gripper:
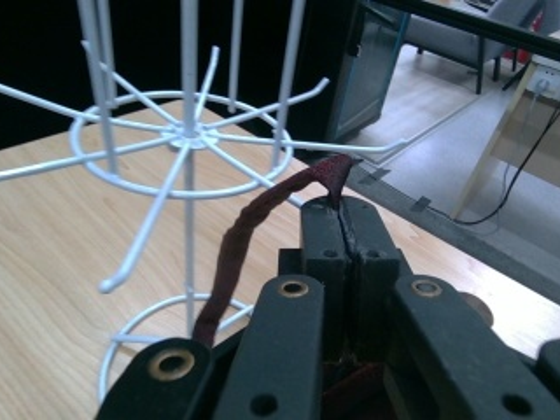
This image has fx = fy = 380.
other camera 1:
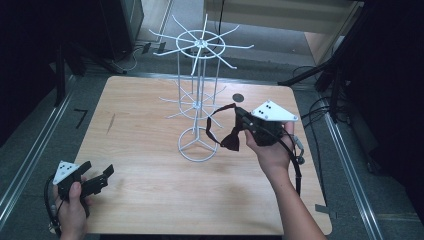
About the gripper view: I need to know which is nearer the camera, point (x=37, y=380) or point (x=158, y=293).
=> point (x=37, y=380)
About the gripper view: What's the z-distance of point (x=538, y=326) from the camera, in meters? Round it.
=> 0.36 m
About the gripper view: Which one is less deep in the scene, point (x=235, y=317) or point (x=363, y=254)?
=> point (x=363, y=254)
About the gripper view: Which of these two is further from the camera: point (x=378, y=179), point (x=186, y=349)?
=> point (x=378, y=179)
